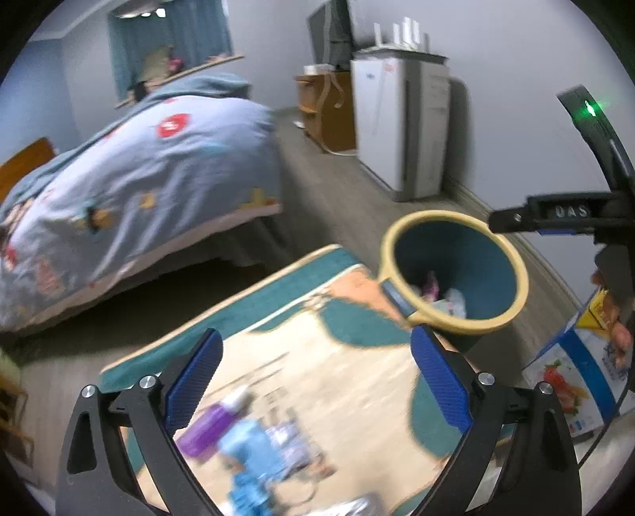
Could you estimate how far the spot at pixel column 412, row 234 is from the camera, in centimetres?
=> 43.0cm.
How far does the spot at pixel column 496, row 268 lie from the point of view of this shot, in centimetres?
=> 37.7cm.
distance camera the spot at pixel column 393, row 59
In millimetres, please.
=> 551mm.
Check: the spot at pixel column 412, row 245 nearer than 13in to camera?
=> Nope.
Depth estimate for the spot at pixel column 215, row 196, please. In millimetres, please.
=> 406mm.
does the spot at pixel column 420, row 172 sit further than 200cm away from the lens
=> Nope.
